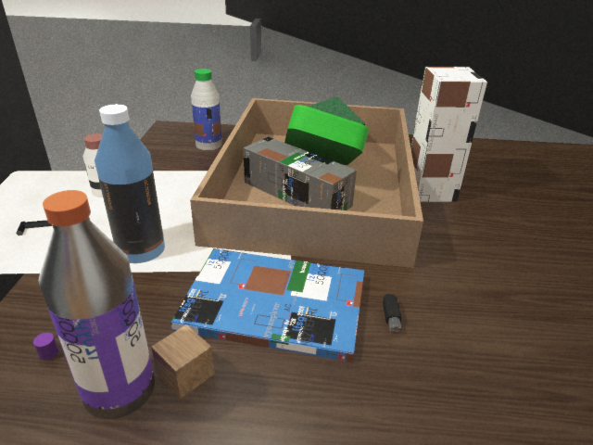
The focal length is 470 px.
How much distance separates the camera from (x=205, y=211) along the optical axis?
0.624 metres

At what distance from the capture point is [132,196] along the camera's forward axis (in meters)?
0.569

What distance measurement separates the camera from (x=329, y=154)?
817 millimetres

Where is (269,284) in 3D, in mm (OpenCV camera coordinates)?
(-33, 75, 576)

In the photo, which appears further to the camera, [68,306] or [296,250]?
[296,250]

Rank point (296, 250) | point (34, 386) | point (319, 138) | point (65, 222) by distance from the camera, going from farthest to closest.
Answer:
1. point (319, 138)
2. point (296, 250)
3. point (34, 386)
4. point (65, 222)

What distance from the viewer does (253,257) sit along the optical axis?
0.619 m

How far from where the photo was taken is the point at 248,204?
24.07 inches

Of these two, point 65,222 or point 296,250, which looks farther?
point 296,250

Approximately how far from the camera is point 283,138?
962mm

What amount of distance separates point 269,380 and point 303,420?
2.18 inches

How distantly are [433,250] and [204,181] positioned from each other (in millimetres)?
336

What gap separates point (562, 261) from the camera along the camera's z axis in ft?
2.137

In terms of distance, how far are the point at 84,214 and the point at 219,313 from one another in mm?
227

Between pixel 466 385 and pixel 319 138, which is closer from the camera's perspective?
pixel 466 385

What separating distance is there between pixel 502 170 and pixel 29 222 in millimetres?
799

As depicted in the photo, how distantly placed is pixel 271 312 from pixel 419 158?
0.374 m

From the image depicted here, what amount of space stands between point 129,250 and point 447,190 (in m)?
0.493

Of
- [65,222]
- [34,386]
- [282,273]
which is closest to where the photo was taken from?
[65,222]

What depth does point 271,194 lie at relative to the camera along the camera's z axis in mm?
773

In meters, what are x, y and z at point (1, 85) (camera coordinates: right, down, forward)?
(-0.590, -0.273, 0.944)

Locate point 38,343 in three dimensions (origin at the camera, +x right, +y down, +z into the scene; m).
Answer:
(-0.263, 0.123, 0.482)

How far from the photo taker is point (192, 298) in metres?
0.552
